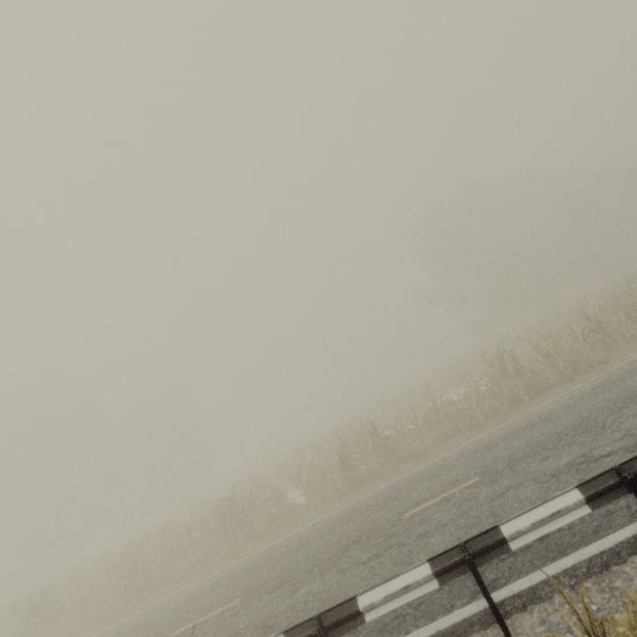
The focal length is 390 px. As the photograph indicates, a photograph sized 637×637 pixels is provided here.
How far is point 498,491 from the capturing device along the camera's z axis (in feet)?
23.9

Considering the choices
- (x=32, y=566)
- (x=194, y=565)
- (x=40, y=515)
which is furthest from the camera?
(x=40, y=515)

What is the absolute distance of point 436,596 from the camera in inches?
216

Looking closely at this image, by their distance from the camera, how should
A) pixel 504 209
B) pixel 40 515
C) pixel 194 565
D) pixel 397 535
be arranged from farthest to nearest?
pixel 504 209 > pixel 40 515 > pixel 194 565 > pixel 397 535

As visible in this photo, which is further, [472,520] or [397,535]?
[397,535]

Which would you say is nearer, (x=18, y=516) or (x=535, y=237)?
(x=18, y=516)

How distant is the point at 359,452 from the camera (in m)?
15.6

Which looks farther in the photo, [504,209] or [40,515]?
[504,209]

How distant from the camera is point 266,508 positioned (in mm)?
16193

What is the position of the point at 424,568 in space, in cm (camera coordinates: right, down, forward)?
(130, 299, 485)

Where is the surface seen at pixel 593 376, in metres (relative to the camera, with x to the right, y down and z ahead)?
(8.56, 1.75, 11.78)

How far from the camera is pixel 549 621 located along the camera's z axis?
426 centimetres

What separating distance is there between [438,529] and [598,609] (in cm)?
325

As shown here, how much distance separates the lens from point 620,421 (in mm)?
7243
